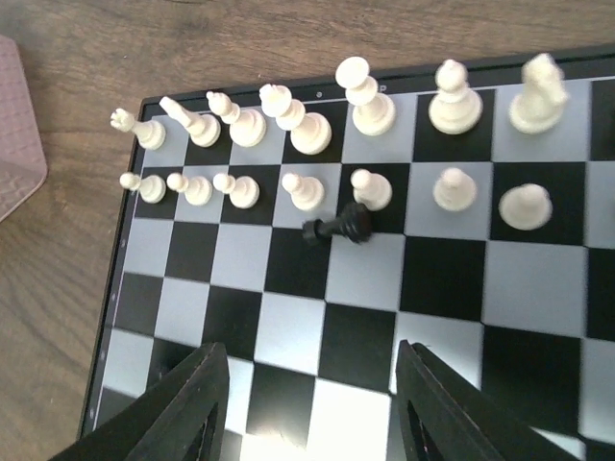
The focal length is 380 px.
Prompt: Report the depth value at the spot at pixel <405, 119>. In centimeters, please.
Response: Roughly 16.5 cm from the viewpoint.

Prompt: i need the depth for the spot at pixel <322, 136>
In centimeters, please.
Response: Its depth is about 17.3 cm.

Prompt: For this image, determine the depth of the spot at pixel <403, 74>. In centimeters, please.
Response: The depth is 17.0 cm.

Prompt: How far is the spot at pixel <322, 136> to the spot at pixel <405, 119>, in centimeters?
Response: The distance is about 3.8 cm.

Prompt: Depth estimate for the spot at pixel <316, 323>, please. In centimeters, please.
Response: Roughly 16.5 cm.

